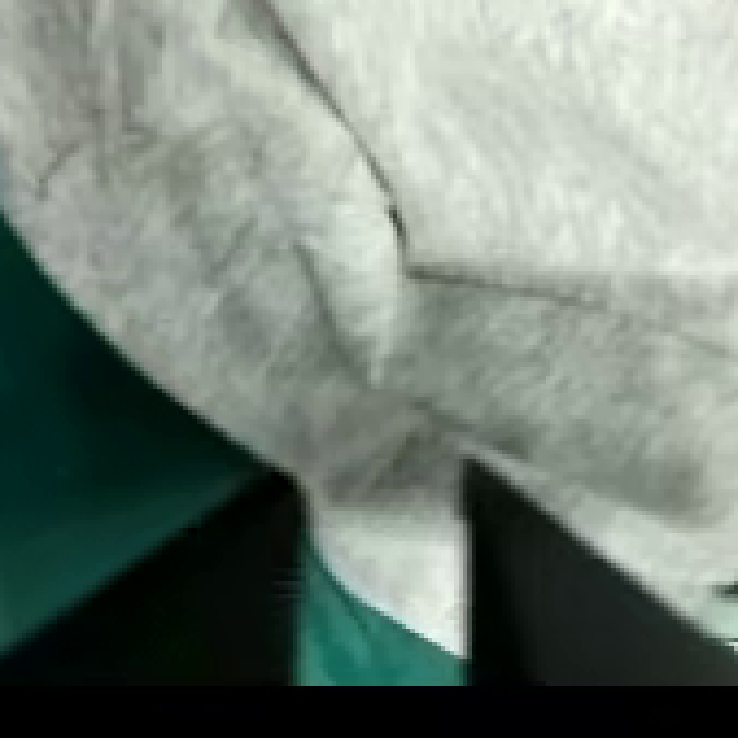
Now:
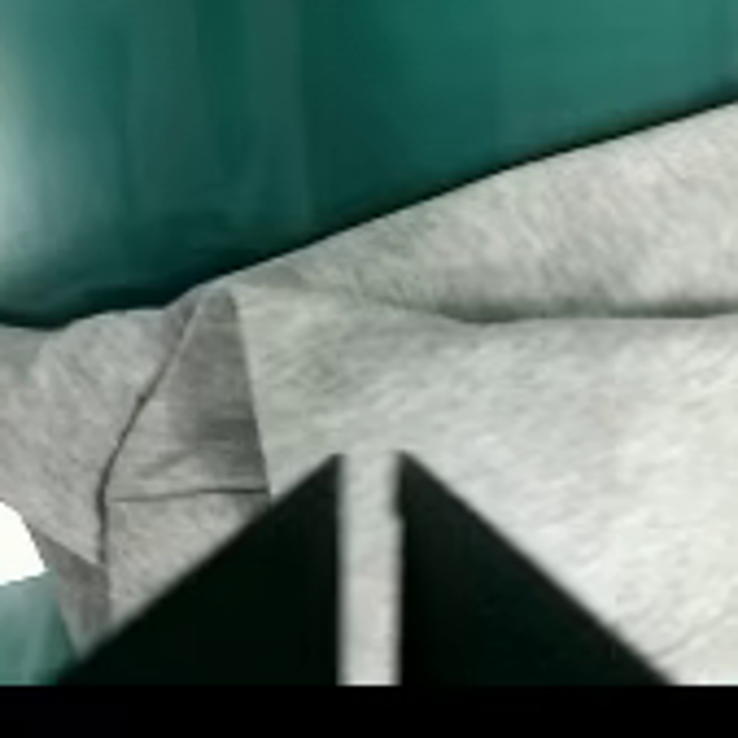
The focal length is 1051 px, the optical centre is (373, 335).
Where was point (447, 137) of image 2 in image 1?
out of view
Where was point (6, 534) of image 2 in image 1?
out of view
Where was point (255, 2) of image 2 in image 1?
out of view
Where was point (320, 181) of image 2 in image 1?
out of view
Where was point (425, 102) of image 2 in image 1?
out of view
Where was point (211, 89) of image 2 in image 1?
out of view
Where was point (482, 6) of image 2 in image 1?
out of view
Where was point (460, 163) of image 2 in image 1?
out of view
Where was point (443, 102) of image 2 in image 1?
out of view
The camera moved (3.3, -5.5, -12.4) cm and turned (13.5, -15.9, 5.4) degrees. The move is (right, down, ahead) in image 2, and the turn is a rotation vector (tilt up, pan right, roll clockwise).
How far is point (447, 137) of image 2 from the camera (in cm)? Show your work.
Match in image 1: out of view, so can't triangulate
Depth ≈ 29.1 cm
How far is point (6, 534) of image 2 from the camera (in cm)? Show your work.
Match in image 1: out of view, so can't triangulate
Depth ≈ 27.5 cm
